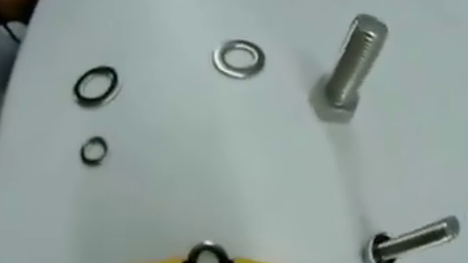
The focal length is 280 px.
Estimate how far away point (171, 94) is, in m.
0.175
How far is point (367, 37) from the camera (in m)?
0.108
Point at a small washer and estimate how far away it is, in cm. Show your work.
Location: (236, 45)
Edges: (213, 58), (264, 58)
Apparent size = 264 − 213 = 51 px
True size ≈ 3.6 cm
Depth = focal length × true size / apparent size = 280 × 3.6 / 51 = 19.8 cm
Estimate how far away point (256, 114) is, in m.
0.165
